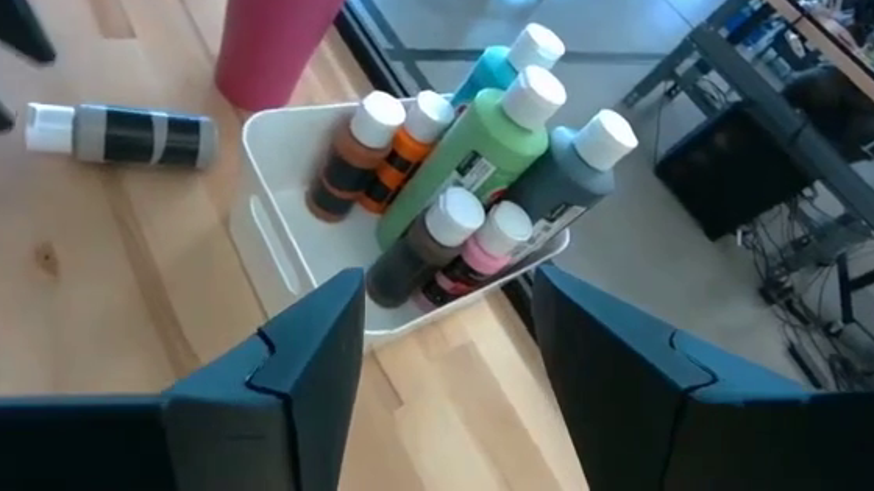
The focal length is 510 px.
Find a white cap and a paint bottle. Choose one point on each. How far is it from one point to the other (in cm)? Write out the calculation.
White cap: pixel (604, 139), depth ≈ 27.3 cm
Paint bottle: pixel (426, 248), depth ≈ 28.8 cm
Gap across the image ≈ 11.2 cm
Depth gap = 28.8 − 27.3 = 1.5 cm
Straight-line distance = √(gap across the image² + depth gap²) = √(11.2² + 1.5²) = 11.3 cm
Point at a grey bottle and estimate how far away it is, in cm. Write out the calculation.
Position in the image: (565, 181)
Edges: (542, 158), (584, 212)
Span in the image = √((584 − 542)² + (212 − 158)²) = 68 px
Actual span ≈ 4.1 cm
Depth = focal length × actual span / span in the image = 510 × 4.1 / 68 = 30.8 cm
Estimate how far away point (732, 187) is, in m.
2.263
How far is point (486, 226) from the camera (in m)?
0.291
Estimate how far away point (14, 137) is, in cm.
29.0
